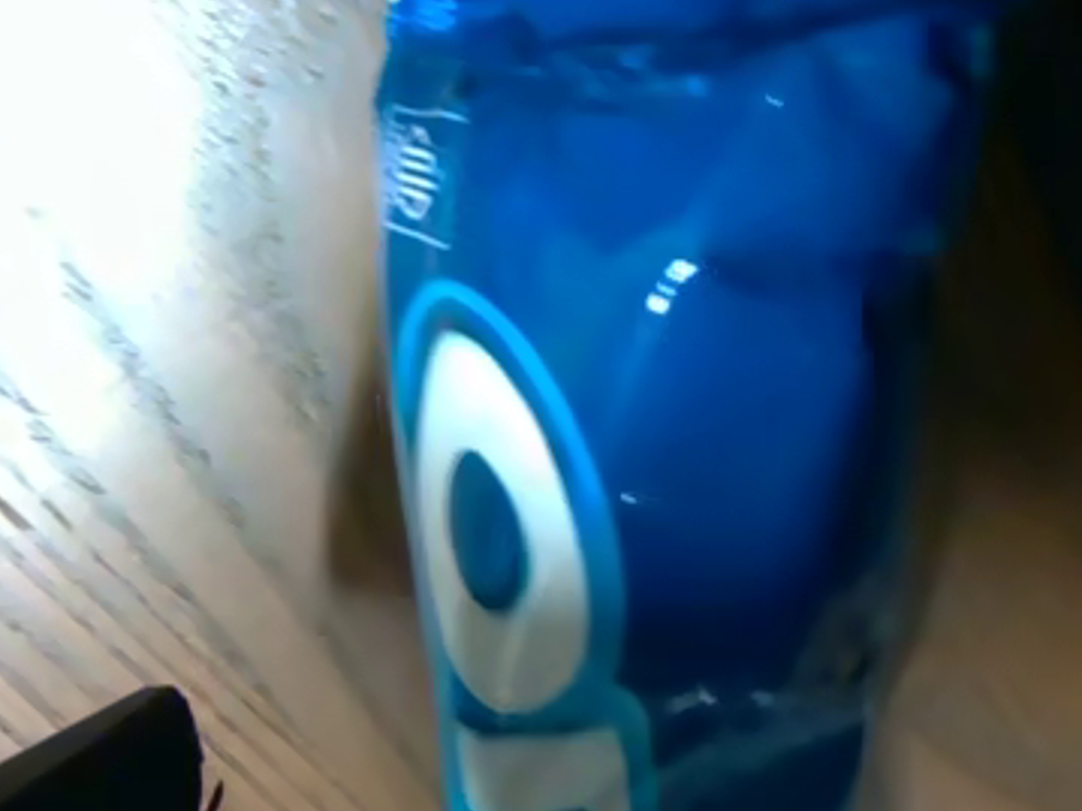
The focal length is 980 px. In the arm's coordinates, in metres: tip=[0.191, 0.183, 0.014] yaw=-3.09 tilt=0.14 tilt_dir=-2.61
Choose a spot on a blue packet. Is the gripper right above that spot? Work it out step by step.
Blue packet: pixel (679, 104)
Spot straight below the gripper: (658, 762)
Error right in the picture ≈ -0.001 m
Error up in the picture ≈ 0.062 m
Picture right, in the arm's axes = (cos(yaw), sin(yaw)) = (cos(-3.09), sin(-3.09)) = (-0.999, -0.052)
Picture up, in the arm's axes = (-sin(yaw), cos(yaw)) = (0.052, -0.999)
Move = error right × picture right + error up × picture up = -0.001 × (-0.999, -0.052) + 0.062 × (0.052, -0.999) = (0.004, -0.062) m
New position = tip + move = (0.191, 0.183) + (0.004, -0.062) = (0.195, 0.121) m
Distance to move = √(0.004² + (-0.062)²) = 0.062 m
Lined up (within 0.02 m)? 0.062 ≥ 0.02, so no
